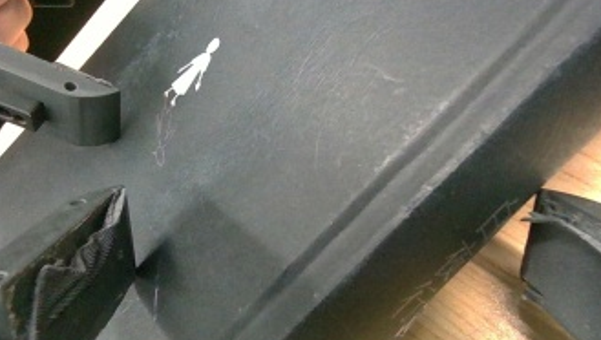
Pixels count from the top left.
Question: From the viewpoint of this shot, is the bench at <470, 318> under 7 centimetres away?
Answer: No

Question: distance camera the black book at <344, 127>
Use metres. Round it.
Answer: 0.08 metres

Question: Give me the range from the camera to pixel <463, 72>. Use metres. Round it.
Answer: 0.07 metres

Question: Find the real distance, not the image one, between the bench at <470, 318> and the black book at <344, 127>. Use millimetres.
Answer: 80 millimetres

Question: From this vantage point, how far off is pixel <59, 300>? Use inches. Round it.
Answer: 2 inches

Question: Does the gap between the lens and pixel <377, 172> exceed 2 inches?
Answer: Yes

